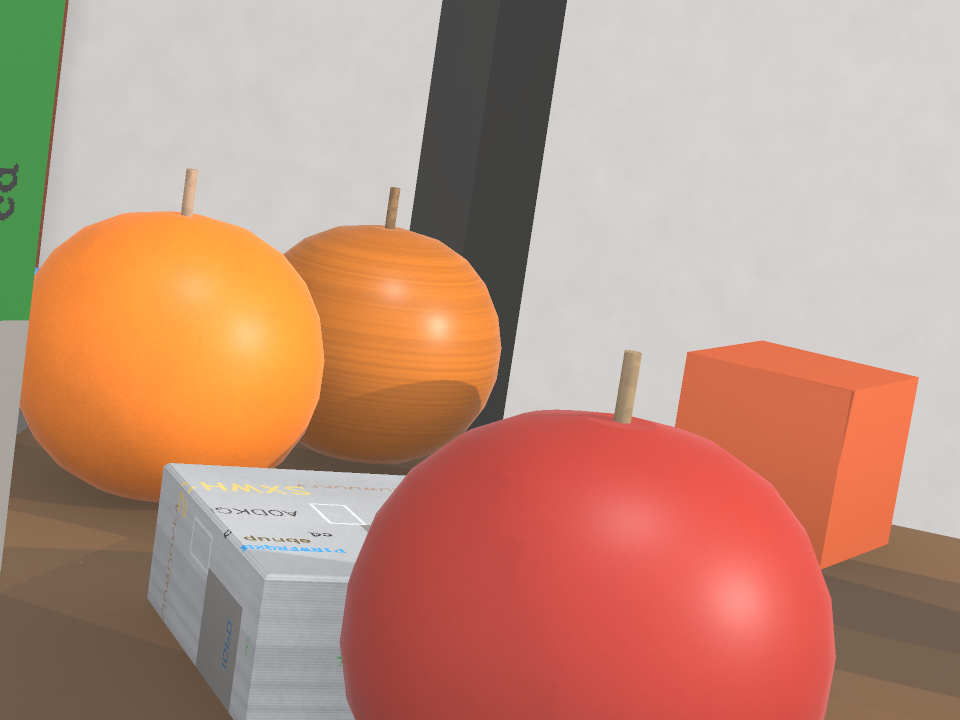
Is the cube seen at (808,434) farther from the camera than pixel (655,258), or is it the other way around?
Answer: pixel (655,258)
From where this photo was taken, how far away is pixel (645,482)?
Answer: 299 mm
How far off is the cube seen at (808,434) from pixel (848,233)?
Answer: 2778 mm
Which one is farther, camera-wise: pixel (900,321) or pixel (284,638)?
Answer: pixel (900,321)
